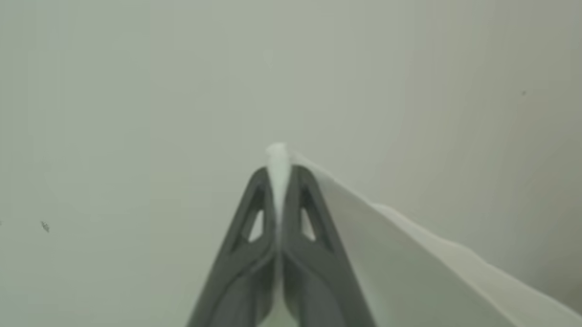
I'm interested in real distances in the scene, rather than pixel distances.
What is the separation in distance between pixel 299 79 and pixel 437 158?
212 mm

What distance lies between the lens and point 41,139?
354 mm

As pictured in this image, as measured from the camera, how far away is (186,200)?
41.7cm

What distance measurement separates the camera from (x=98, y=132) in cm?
37.3

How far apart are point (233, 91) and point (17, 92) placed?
0.18 meters

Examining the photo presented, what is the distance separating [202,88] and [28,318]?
0.24 m

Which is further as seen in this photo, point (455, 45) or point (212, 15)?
point (455, 45)

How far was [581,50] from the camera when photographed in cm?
65.5

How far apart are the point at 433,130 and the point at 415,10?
0.14 meters

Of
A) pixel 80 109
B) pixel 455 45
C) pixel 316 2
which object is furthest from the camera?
pixel 455 45

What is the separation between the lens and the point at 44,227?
36.3 cm

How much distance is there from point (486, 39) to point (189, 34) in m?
0.37

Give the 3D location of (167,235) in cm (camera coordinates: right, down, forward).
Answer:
(-11.0, 6.5, 41.3)

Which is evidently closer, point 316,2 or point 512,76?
point 316,2

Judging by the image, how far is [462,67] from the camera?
557 mm

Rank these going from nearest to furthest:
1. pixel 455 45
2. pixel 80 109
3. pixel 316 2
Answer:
pixel 80 109, pixel 316 2, pixel 455 45

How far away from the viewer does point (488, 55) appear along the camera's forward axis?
22.68 inches

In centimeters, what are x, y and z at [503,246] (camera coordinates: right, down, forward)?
(29.4, 11.5, 64.5)

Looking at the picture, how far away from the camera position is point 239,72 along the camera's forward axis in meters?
0.42

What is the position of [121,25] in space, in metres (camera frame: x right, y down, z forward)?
(-0.138, -0.113, 0.371)

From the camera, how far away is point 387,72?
1.661ft

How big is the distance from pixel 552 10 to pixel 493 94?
0.487 feet

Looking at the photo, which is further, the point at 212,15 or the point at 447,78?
the point at 447,78
